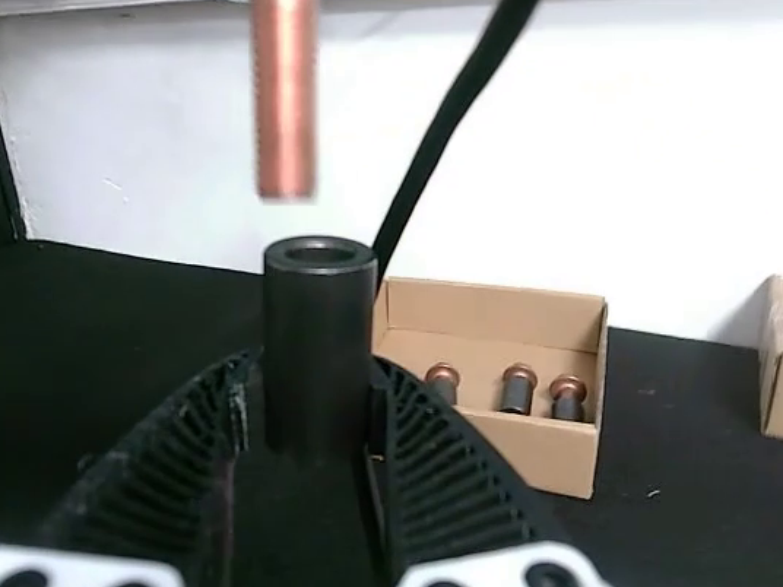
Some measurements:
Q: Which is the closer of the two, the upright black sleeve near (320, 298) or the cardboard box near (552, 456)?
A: The upright black sleeve is in front.
